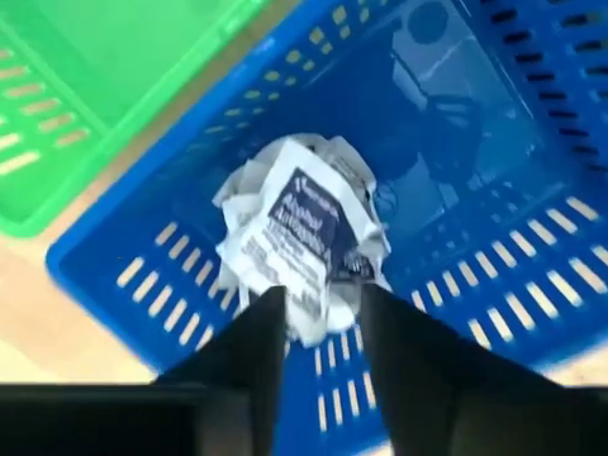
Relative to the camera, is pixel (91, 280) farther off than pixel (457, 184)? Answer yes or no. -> No
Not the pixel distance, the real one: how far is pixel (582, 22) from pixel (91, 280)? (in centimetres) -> 14.4
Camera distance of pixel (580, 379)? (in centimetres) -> 18.6
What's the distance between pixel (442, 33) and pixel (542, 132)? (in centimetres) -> 4.7
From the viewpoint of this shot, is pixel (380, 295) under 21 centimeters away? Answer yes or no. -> Yes
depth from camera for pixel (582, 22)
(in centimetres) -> 10.0
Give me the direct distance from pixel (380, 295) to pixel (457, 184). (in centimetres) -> 7.3
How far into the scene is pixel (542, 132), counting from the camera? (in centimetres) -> 14.1
